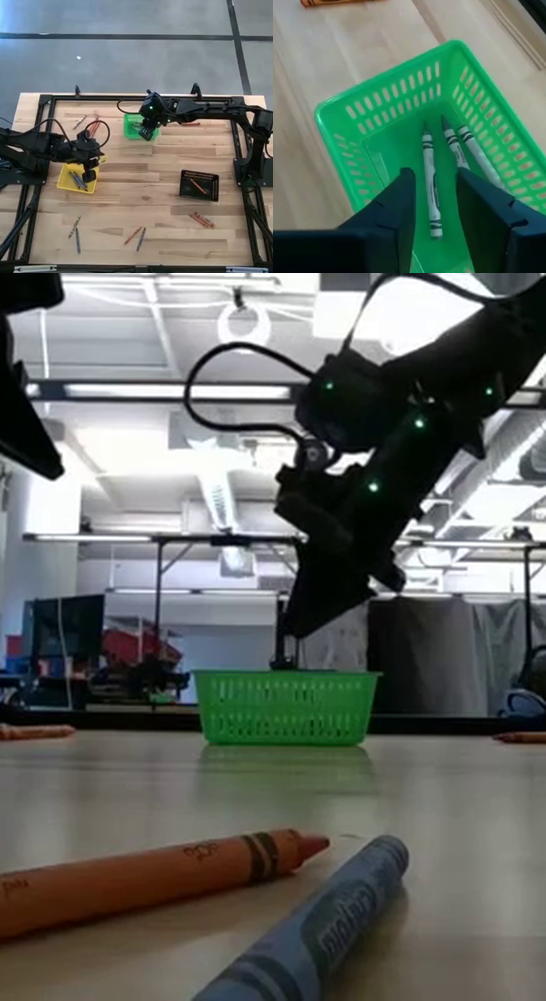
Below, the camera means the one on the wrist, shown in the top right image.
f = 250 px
Query: How far must you still advance to be level with the green basket at pixel (397, 122)? Round it.
Result: 0.10 m
Query: Is the green basket at pixel (397, 122) positioned to the left or right of the gripper in this frame?
Result: Left
